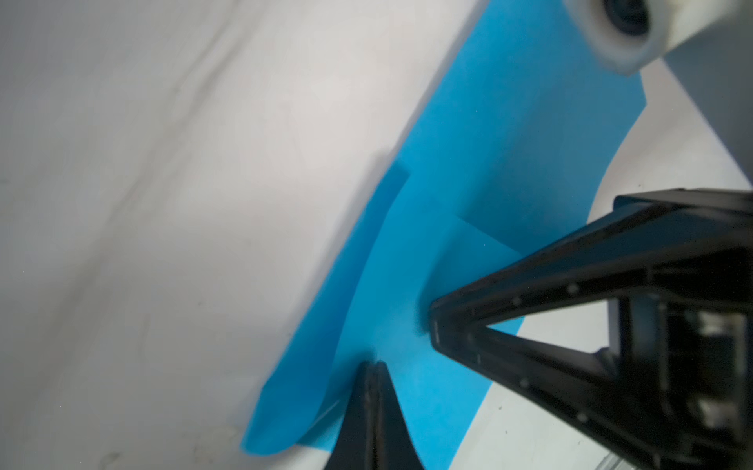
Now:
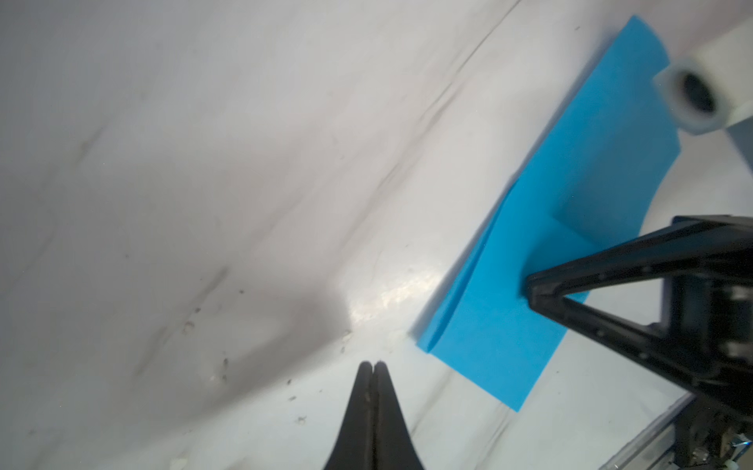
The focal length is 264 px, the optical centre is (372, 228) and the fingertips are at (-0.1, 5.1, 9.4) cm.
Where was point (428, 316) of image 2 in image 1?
[268, 396]
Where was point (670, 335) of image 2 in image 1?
[620, 375]
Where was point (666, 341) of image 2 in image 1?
[615, 387]
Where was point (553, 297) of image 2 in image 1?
[458, 332]
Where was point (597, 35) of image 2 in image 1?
out of view
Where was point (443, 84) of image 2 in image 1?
[209, 25]
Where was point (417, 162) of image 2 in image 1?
[185, 168]
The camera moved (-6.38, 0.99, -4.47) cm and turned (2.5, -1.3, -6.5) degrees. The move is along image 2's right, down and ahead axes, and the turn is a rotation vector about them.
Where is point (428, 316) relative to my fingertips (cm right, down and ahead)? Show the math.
Same point in image 1: (268, 396)
Lens distortion: small
With the camera's turn undone = (268, 396) rotated by (-2.5, 1.3, 6.5) degrees = (253, 398)
Disparity in x = 253 - 428 = -175 px
Pixels from centre = 253 - 372 = -119 px
Depth = (focal length × move right - pixels from centre × move ahead) / disparity = (264 × (-6.38) - (-119) × (-4.47)) / (-175) = (-1684.32 - 531.93) / (-175) = -2216.25 / (-175) = 12.7 cm
Right of the camera ≈ 2.6 cm
Down from the camera ≈ 4.0 cm
From the fingertips = (right, down, depth) - fingertips = (2.6, 4.0, 12.7) - (-0.1, 5.1, 9.4) = (2.7, -1.1, 3.3) cm
Between the fingers? no
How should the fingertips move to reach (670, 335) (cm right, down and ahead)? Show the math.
Same point in image 1: (620, 375)
Lens distortion: small
With the camera's turn undone = (620, 375) rotated by (-2.5, 1.3, 6.5) degrees = (619, 423)
Disparity in y = 423 - 335 = 88 px
Pixels from centre = 423 - 228 = 195 px
Depth = (focal length × move down - pixels from centre × move ahead) / disparity = (264 × 0.99 - 195 × (-4.47)) / 88 = (261.36 - (-871.65)) / 88 = 1133.01 / 88 = 12.9 cm
Right of the camera ≈ 14.6 cm
Down from the camera ≈ 4.9 cm
From the fingertips = (right, down, depth) - fingertips = (14.6, 4.9, 12.9) - (-0.1, 5.1, 9.4) = (14.7, -0.2, 3.5) cm
Between the fingers? no
